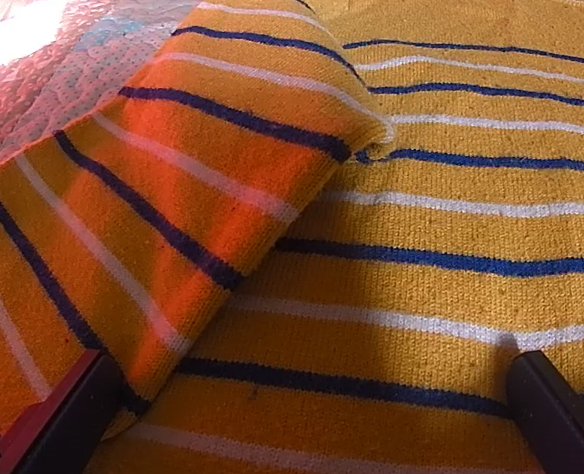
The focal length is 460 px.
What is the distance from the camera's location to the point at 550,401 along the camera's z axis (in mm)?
79

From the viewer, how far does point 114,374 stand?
0.104m

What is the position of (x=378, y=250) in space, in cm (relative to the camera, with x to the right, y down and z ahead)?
(2.4, 0.4, 12.8)

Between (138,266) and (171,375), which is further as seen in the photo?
(138,266)

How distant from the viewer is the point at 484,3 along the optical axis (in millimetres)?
229

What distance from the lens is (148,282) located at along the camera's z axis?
128 millimetres

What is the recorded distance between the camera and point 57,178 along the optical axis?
0.552ft

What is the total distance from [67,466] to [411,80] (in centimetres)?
17.9

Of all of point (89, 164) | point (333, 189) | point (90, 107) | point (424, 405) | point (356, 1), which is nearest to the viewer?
point (424, 405)

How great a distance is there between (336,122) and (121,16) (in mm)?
247

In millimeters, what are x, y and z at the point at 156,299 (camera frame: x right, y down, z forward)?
(-37, 17, 122)

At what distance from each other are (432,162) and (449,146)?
1.1 centimetres

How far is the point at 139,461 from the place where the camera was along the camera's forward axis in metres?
0.095

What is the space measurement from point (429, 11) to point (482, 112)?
0.105 metres

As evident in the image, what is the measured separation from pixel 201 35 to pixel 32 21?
0.859 ft

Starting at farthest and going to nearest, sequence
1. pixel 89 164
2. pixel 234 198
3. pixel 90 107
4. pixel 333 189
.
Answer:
pixel 90 107, pixel 89 164, pixel 333 189, pixel 234 198

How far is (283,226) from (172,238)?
3.6 centimetres

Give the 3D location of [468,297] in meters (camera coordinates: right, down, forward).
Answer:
(0.046, 0.016, 0.114)

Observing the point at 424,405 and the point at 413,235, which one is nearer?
the point at 424,405

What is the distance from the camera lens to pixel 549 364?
0.088 m

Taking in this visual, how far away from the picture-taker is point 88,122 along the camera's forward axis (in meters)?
0.188

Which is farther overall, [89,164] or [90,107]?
[90,107]

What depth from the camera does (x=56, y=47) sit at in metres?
0.267
